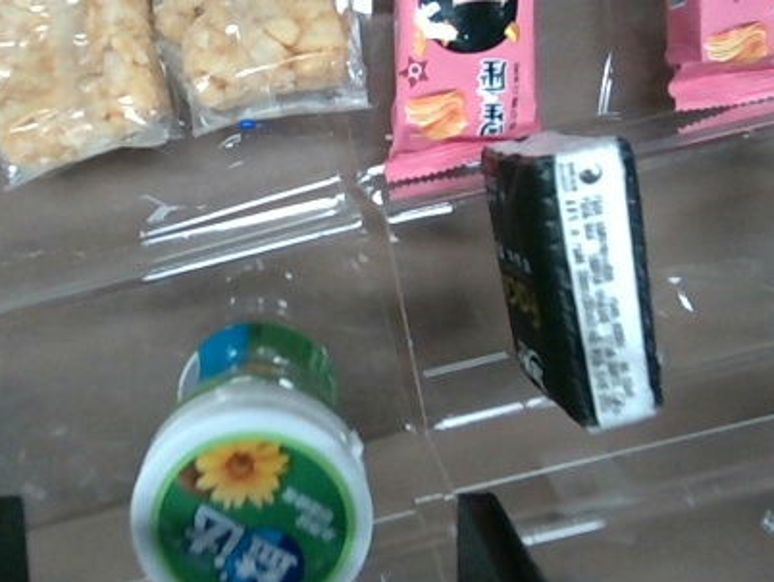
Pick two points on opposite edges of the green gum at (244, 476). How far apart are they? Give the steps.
Real size ≈ 5.3 cm
Edges: (152, 439), (372, 527)
Size in pixels = sqrt((372 - 152)^2 + (527 - 439)^2) = 237 px
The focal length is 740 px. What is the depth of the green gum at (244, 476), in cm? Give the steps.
Depth = focal length * real size / size in pixels = 740 * 5.3 / 237 = 16.5 cm
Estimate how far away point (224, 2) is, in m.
0.270
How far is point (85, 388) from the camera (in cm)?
33.2
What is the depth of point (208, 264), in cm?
32.6
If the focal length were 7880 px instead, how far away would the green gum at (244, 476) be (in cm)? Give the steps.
Depth = focal length * real size / size in pixels = 7880 * 5.3 / 237 = 176.2 cm
